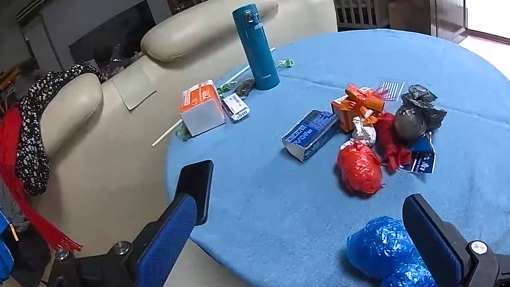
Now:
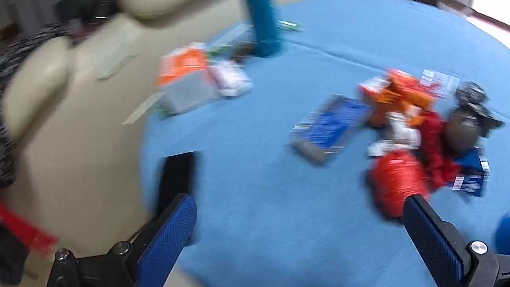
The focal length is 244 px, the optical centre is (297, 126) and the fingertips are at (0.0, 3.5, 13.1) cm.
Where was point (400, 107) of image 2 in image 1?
[360, 112]
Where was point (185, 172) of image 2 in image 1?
[197, 175]
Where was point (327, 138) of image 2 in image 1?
[303, 139]
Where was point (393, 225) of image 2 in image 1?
[356, 199]
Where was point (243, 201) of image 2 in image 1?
[242, 192]
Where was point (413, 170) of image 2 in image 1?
[367, 156]
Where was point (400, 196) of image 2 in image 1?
[356, 174]
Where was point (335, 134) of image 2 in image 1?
[309, 136]
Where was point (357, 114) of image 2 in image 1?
[328, 121]
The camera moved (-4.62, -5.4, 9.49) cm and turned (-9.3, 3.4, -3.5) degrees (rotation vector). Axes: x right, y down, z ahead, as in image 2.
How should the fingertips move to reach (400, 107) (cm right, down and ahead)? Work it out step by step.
In image 1: (360, 112)
Lens distortion: too large to triangulate
Depth by eye ~ 27.4 cm
Right of the camera ~ 12.4 cm
Down from the camera ~ -2.3 cm
Offset = (right, down, depth) - fingertips = (12.4, -2.3, 27.4) - (0.0, 3.5, 13.1) = (12.4, -5.8, 14.3) cm
If I closed now, would that point be between the fingertips? no
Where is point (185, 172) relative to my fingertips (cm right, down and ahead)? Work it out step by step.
In image 1: (197, 175)
Lens distortion: large, but it has little effect on this depth
Corrected for the turn = (197, 175) rotated by (9.3, -3.4, 3.5) degrees = (180, 129)
Shift in y = 129 - 172 = -43 px
Pixels from centre = 129 - 126 = 3 px
Depth = (focal length * move down - pixels from centre * move ahead) / shift = (244 * (-5.4) - 3 * 9.49) / (-43) = (-1317.6 - 28.47) / (-43) = -1346.07 / (-43) = 31.3 cm
Right of the camera ~ -15.8 cm
Down from the camera ~ 6.5 cm
Offset = (right, down, depth) - fingertips = (-15.8, 6.5, 31.3) - (0.0, 3.5, 13.1) = (-15.8, 3.0, 18.2) cm
If I closed now, would that point be between the fingertips? no
